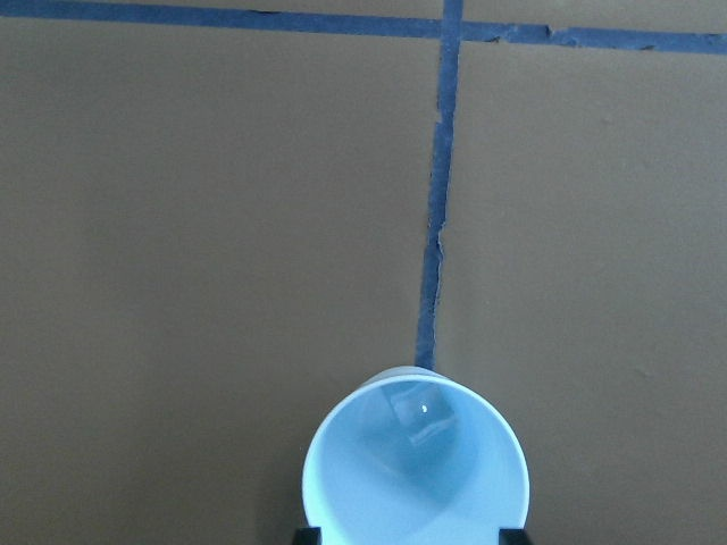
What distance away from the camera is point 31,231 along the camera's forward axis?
10.67 inches

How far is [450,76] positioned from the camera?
0.26 m

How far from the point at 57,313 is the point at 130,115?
10.9 cm

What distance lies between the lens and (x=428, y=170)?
0.26 m

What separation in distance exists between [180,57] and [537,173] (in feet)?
0.62

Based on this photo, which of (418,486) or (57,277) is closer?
(418,486)

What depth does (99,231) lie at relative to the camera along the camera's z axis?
269mm

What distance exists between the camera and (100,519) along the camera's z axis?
10.52 inches

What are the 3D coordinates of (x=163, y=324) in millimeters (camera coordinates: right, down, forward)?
(-103, 27, 267)

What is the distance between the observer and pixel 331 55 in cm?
26.5

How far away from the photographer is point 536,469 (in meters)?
0.26

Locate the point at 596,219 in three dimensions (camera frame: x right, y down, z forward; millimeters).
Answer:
(114, -25, 258)

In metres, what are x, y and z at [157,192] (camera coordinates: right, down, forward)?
(-0.106, -0.040, 0.268)

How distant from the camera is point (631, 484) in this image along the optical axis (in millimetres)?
255

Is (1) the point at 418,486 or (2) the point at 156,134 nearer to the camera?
(1) the point at 418,486

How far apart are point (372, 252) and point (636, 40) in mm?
167

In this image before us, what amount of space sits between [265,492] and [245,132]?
182mm

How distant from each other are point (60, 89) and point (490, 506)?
28.5 cm

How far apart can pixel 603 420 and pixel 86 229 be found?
0.28 m

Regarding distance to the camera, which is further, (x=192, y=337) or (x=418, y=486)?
(x=192, y=337)

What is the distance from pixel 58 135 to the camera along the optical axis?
0.27 meters
